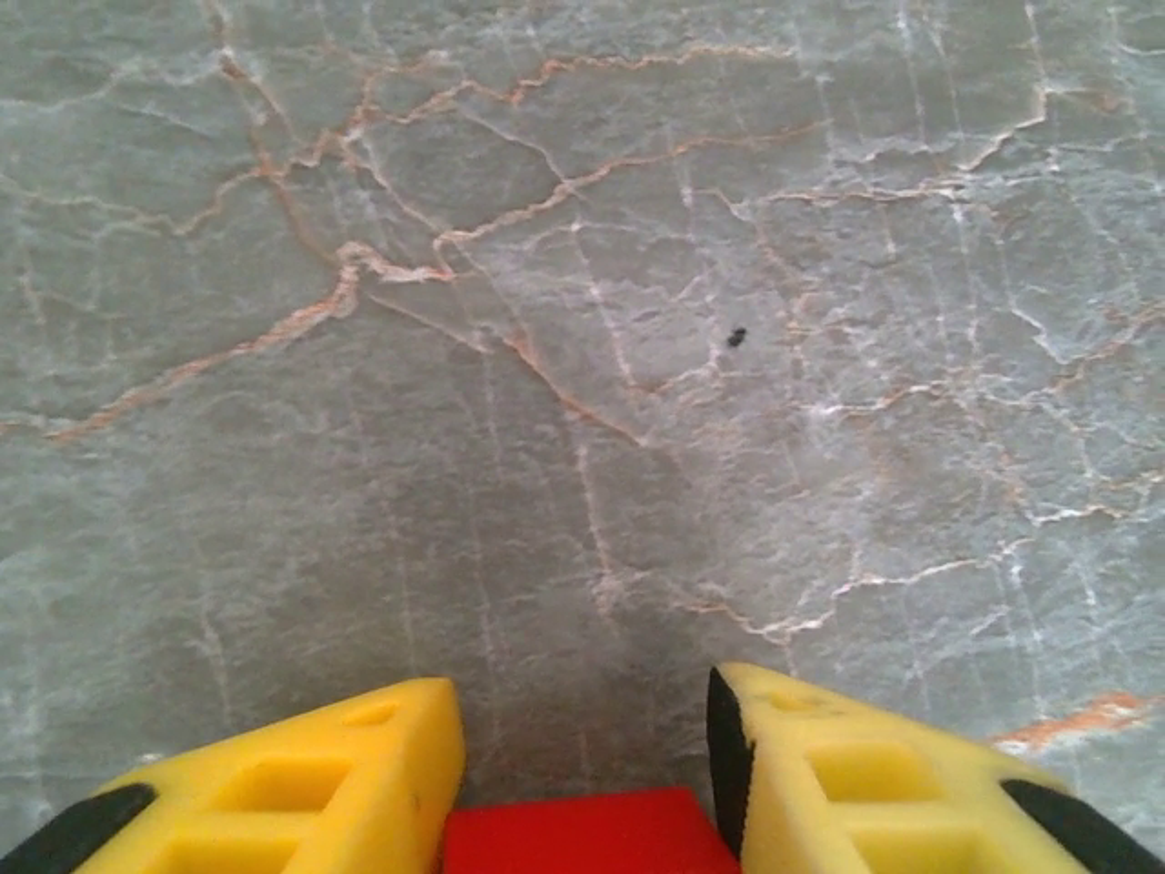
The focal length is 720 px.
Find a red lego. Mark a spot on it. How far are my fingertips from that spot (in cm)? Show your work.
Where the fingertips would meet: at (582, 704), depth ≈ 9.4 cm
Red lego: at (574, 834), depth ≈ 7.9 cm
Ahead = object depth − fingertip depth = 7.9 − 9.4 = -1.5 cm
Right of the fingertips ≈ -0.1 cm
Down from the fingertips ≈ 0.9 cm
Total distance = √(ahead² + right² + down²) = √((-1.5)² + (-0.1)² + 0.9²) = 1.8 cm
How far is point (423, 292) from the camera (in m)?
0.09
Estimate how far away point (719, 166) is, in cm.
10.0
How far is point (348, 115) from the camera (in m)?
0.09
